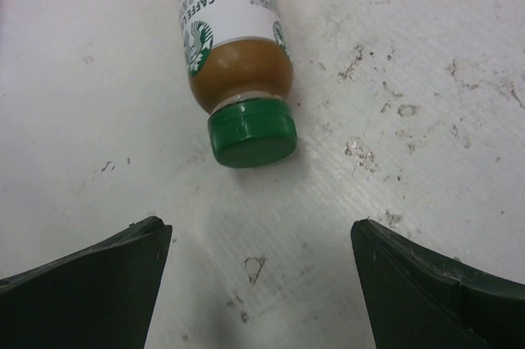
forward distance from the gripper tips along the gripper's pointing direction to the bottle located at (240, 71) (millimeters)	48
